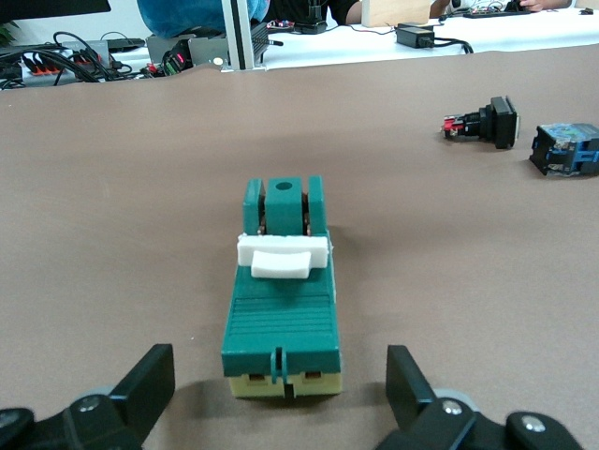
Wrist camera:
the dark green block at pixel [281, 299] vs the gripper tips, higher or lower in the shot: higher
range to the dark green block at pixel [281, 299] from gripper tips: 0.04 meters
